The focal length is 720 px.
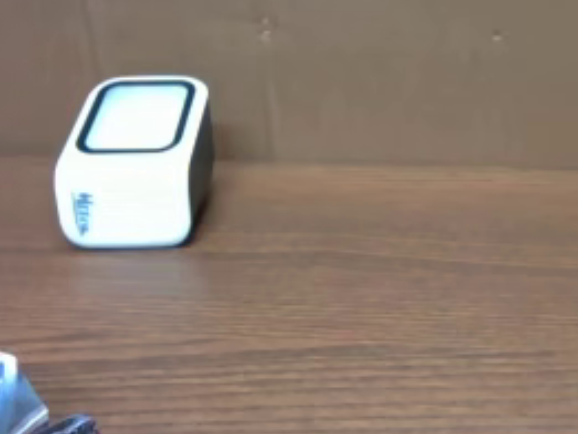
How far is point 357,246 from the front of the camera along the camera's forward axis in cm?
51.4

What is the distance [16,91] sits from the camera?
700 mm

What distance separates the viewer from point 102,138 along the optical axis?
1.780 feet

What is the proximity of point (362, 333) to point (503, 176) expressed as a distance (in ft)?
0.824

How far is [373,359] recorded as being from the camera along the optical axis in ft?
1.311

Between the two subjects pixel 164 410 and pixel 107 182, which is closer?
pixel 164 410

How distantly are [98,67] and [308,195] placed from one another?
0.224m

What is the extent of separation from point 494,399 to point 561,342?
0.064m

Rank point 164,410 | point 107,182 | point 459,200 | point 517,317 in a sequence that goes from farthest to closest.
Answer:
point 459,200
point 107,182
point 517,317
point 164,410

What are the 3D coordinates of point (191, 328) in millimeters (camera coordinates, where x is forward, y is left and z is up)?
(446, 54, -65)

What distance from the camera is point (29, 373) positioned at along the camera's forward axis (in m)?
0.425

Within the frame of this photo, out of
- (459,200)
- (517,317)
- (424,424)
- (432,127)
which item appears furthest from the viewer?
(432,127)

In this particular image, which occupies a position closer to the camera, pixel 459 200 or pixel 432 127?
pixel 459 200

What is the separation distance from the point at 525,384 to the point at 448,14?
12.89 inches

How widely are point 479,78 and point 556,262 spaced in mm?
193

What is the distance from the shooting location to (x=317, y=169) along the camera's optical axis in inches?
25.26

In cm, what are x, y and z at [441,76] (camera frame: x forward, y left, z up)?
(59.6, -13.0, 11.9)

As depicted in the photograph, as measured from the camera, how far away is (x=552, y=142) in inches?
23.48

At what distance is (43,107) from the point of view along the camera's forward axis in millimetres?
702

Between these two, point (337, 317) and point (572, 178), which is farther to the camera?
point (572, 178)

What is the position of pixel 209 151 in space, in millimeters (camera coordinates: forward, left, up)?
(594, 59, 52)

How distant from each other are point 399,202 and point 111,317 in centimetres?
22.9

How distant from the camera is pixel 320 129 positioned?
645 millimetres
